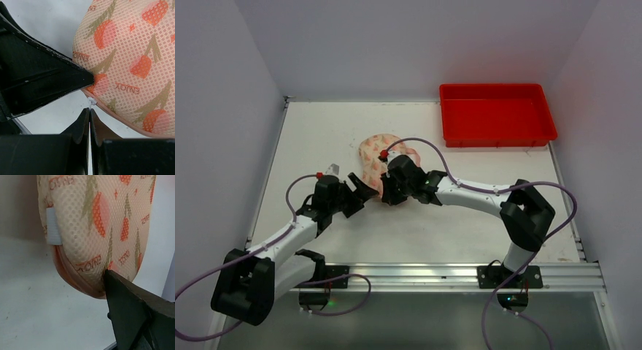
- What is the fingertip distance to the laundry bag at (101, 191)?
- approx. 0.067m
